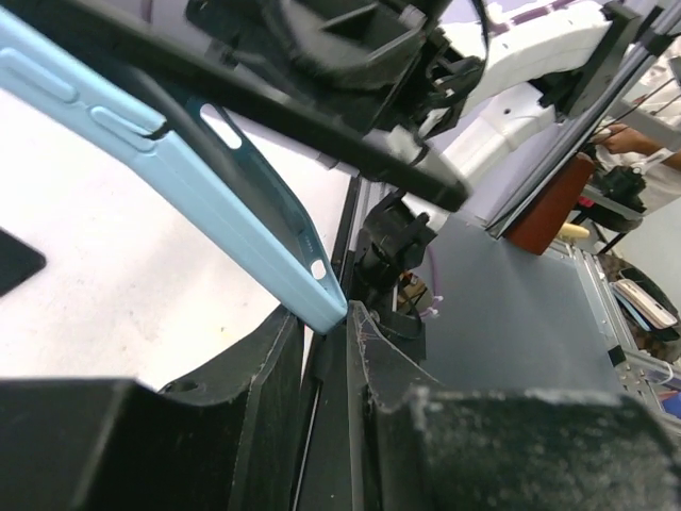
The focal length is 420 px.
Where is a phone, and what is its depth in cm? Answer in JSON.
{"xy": [661, 318], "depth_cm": 101.4}
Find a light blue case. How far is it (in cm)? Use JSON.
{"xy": [38, 71], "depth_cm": 7.5}
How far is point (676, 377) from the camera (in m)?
0.724
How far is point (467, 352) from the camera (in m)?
0.611
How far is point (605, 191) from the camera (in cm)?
128.1
